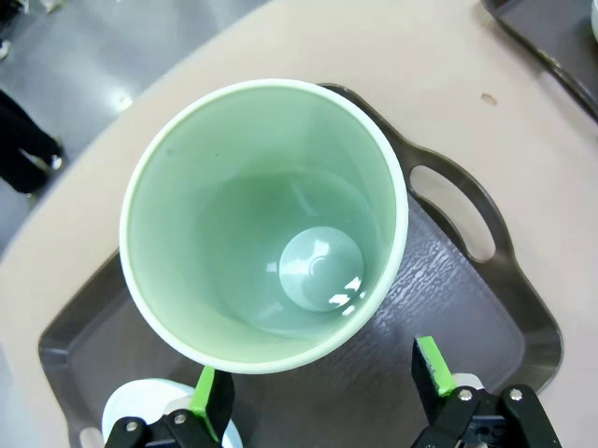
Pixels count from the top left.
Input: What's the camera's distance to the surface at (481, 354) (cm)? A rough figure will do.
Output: 21 cm
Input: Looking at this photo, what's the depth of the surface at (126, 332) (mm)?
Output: 241 mm
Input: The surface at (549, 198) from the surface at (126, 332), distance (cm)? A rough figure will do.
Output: 38 cm
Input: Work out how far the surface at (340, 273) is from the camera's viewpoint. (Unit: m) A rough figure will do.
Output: 0.19 m
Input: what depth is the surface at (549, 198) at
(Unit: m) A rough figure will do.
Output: 0.24 m
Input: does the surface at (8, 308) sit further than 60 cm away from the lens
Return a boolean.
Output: false
